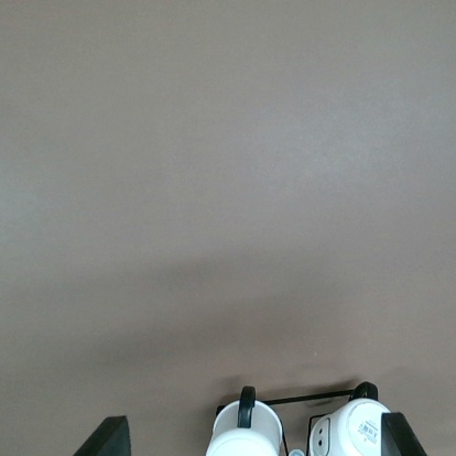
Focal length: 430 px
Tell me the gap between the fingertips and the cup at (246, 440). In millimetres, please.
approx. 292 millimetres
